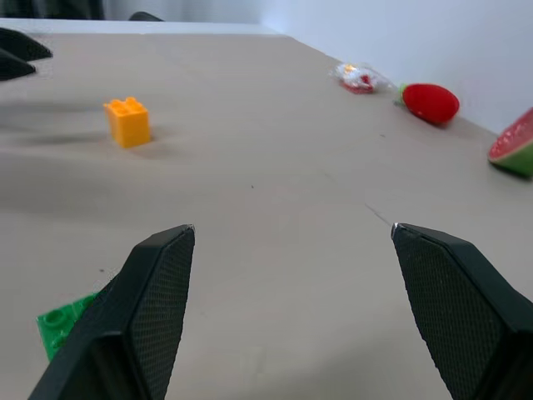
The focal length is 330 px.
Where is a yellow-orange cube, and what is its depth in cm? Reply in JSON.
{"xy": [128, 116], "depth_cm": 32.2}
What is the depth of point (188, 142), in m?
0.369
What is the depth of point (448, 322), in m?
0.072
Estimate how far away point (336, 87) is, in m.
0.618
